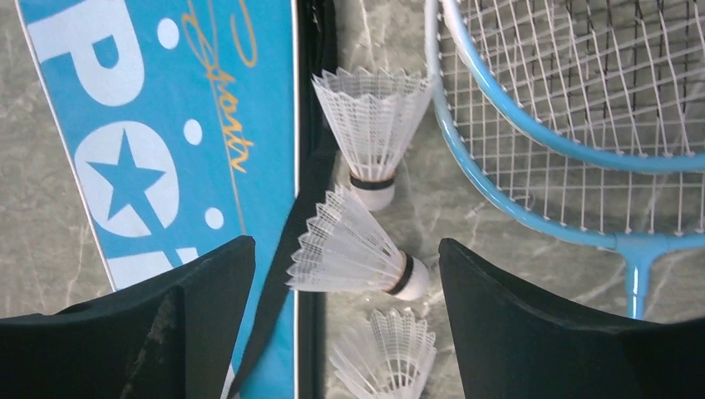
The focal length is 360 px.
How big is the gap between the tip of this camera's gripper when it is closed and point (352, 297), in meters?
0.11

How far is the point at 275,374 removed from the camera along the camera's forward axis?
273 millimetres

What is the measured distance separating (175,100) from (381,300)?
0.20 meters

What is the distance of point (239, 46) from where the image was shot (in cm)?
22.2

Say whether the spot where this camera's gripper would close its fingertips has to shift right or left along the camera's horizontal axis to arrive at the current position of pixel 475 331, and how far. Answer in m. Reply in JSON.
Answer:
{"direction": "right", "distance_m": 0.038}

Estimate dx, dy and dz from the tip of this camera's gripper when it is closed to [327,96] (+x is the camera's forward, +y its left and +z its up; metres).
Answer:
(0.021, 0.009, 0.066)

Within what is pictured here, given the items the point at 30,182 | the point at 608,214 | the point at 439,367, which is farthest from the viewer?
the point at 30,182

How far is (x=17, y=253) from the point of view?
0.38 metres

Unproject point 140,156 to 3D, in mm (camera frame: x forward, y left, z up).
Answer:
(273, 166, 31)

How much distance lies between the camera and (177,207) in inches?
10.70

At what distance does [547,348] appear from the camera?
0.06 m

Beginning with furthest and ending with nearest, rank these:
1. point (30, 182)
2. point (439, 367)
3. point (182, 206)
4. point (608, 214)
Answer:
point (30, 182) > point (182, 206) > point (439, 367) > point (608, 214)

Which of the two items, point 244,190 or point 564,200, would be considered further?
point 244,190

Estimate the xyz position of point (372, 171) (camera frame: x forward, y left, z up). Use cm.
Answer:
(19.5, -0.7, 1.4)

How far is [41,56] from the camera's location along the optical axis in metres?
0.28

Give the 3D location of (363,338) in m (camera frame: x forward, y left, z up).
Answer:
(0.255, -0.003, -0.100)

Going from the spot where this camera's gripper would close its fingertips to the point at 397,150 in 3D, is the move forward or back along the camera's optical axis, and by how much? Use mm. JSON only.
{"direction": "forward", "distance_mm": 38}

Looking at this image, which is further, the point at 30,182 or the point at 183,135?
the point at 30,182

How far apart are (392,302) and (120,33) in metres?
0.27

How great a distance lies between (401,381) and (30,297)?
1.336ft

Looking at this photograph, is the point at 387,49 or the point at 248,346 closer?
the point at 387,49

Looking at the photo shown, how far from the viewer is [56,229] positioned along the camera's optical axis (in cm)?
34.6

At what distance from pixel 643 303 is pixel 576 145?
92mm

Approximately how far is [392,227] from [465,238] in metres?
0.04

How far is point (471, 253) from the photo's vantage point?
0.388 ft

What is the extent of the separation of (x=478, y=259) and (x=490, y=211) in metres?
0.10

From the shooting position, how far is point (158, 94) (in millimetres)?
256
